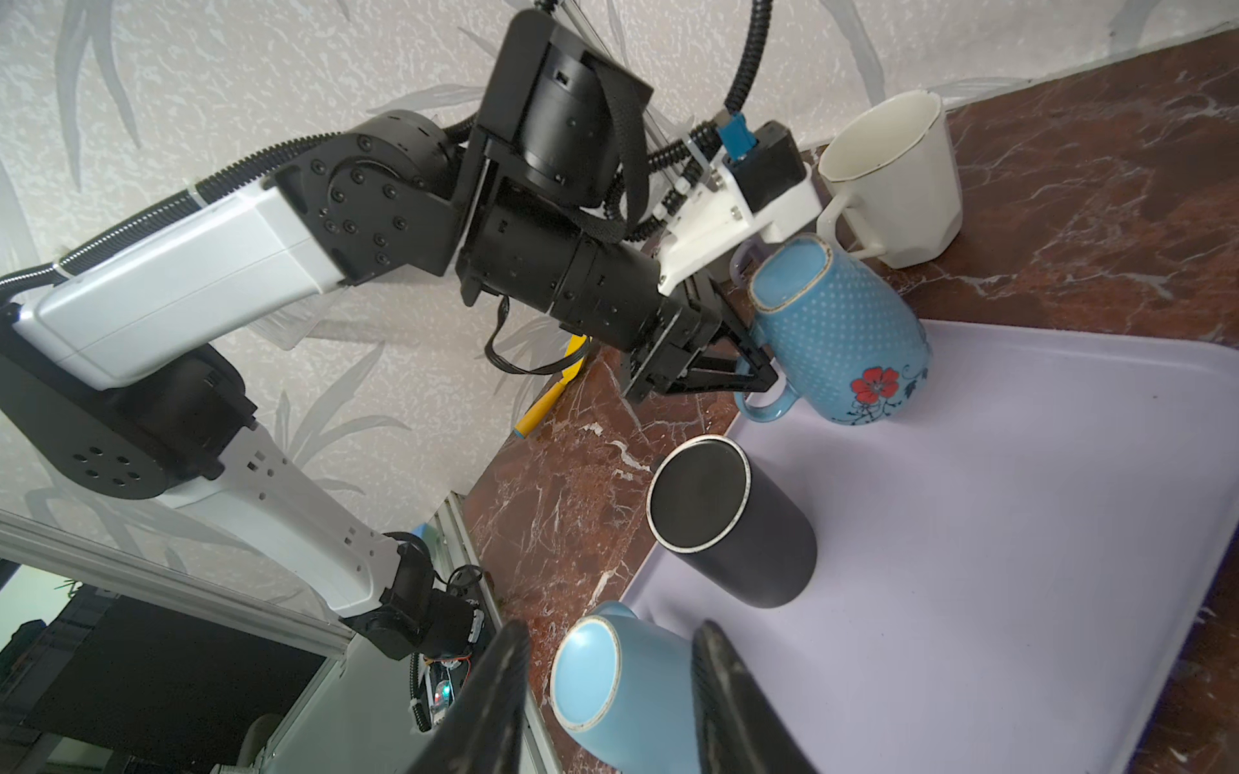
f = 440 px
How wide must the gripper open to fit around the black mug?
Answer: approx. 2.8 inches
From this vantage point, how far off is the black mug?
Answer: approx. 10.3 inches
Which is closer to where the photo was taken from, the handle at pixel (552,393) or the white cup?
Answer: the white cup
